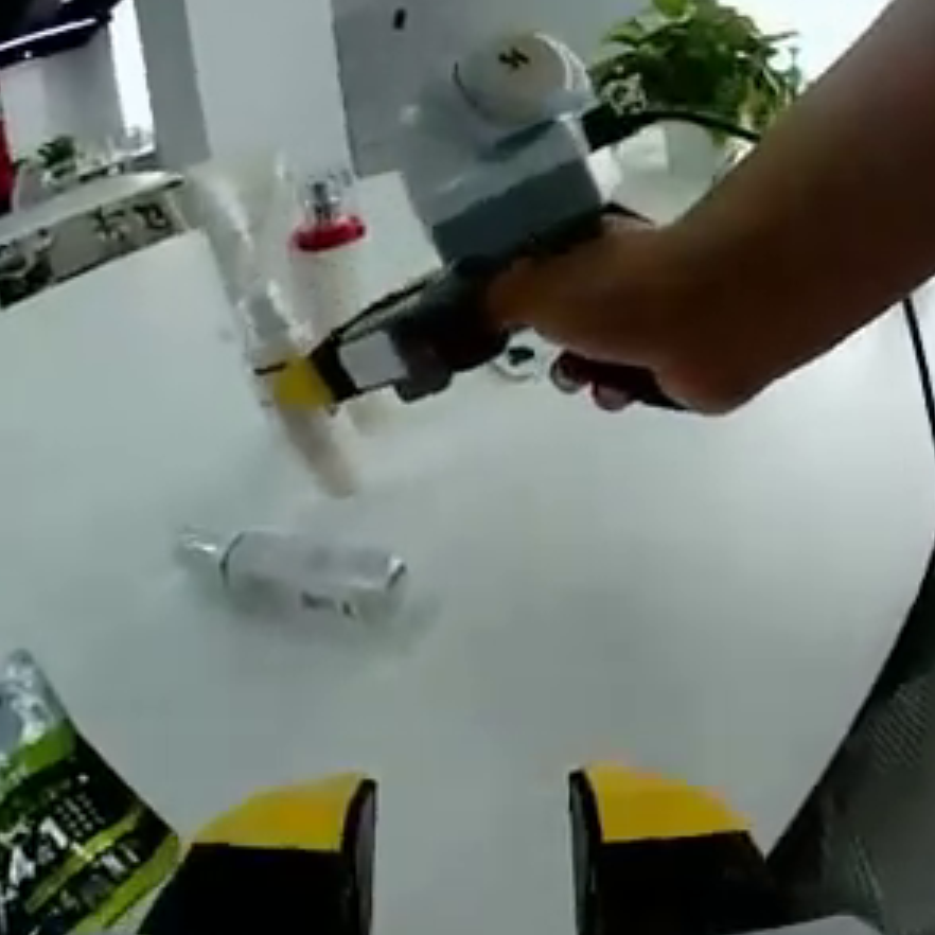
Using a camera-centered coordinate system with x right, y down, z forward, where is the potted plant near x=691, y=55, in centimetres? [38.1, -69.9, 92.6]
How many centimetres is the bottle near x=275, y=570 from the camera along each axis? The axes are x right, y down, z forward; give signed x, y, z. [-8.3, 4.4, 28.6]
